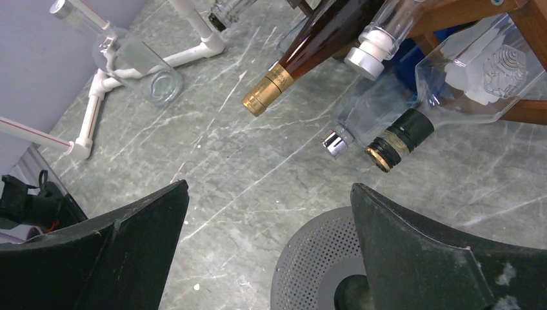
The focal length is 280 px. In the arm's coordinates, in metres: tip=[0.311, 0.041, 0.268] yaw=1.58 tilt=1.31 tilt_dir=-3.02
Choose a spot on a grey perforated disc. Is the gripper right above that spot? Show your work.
Grey perforated disc: pixel (320, 258)
Going straight down, the gripper lands at: (340, 235)
Offset right in the picture ≈ -0.025 m
Offset up in the picture ≈ -0.024 m
Picture right, in the arm's axes = (cos(yaw), sin(yaw)) = (cos(1.58), sin(1.58)) = (-0.009, 1.000)
Picture up, in the arm's axes = (-sin(yaw), cos(yaw)) = (-1.000, -0.009)
Move = offset right × picture right + offset up × picture up = -0.025 × (-0.009, 1.000) + (-0.024) × (-1.000, -0.009) = (0.024, -0.025) m
New position = tip + move = (0.311, 0.041) + (0.024, -0.025) = (0.335, 0.016) m
Distance to move = √(0.024² + (-0.025)²) = 0.035 m
Lined up (within 0.02 m)? 0.035 ≥ 0.02, so no
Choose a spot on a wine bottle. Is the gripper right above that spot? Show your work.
Wine bottle: pixel (340, 17)
Going straight down, the gripper lands at: (340, 235)
Offset right in the picture ≈ 0.039 m
Offset up in the picture ≈ 0.215 m
Picture right, in the arm's axes = (cos(yaw), sin(yaw)) = (cos(1.58), sin(1.58)) = (-0.009, 1.000)
Picture up, in the arm's axes = (-sin(yaw), cos(yaw)) = (-1.000, -0.009)
Move = offset right × picture right + offset up × picture up = 0.039 × (-0.009, 1.000) + 0.215 × (-1.000, -0.009) = (-0.215, 0.037) m
New position = tip + move = (0.311, 0.041) + (-0.215, 0.037) = (0.096, 0.078) m
Distance to move = √((-0.215)² + 0.037²) = 0.218 m
Lined up (within 0.02 m)? 0.218 ≥ 0.02, so no
